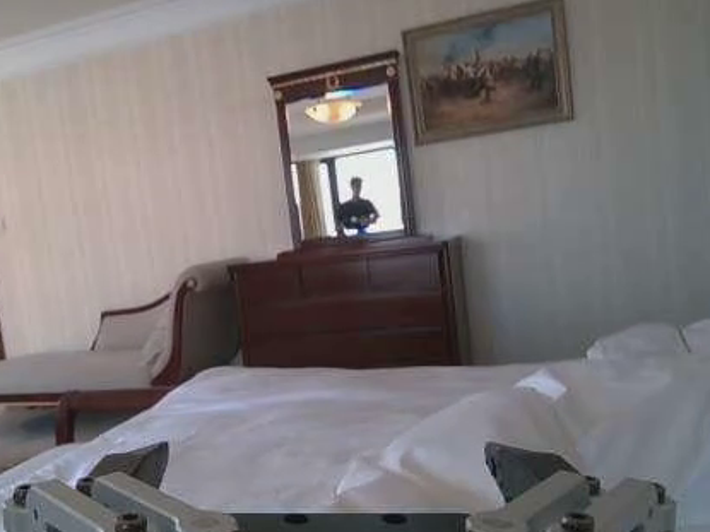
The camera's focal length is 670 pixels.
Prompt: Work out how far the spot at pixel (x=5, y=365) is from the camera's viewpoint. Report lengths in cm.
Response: 393.3 cm

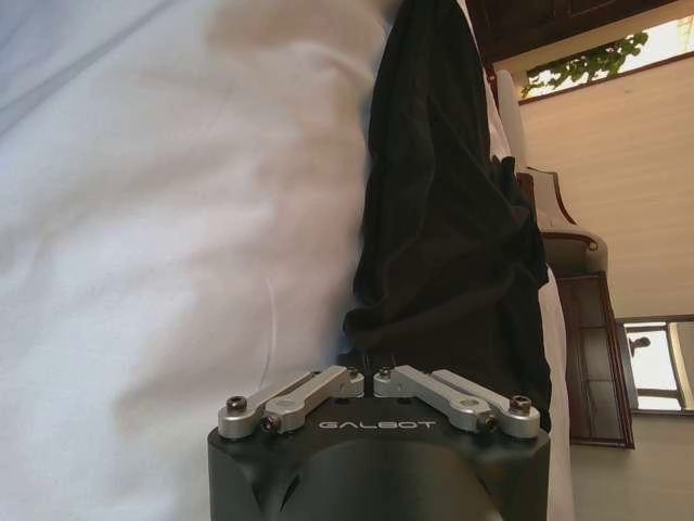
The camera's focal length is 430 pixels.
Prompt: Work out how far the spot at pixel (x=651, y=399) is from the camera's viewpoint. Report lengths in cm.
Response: 290.8 cm

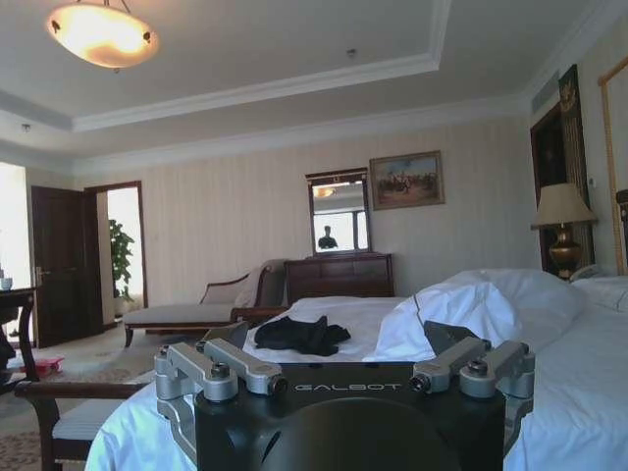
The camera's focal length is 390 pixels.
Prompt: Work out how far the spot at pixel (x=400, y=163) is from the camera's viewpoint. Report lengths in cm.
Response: 439.5 cm

